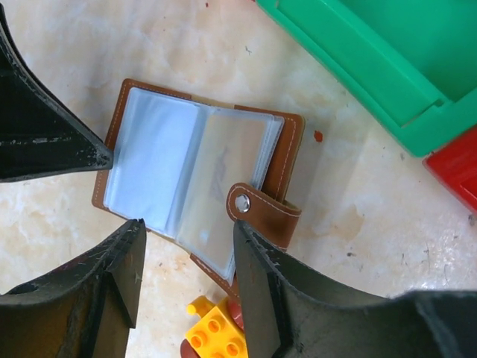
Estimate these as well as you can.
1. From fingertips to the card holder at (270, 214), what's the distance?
1.6 inches.
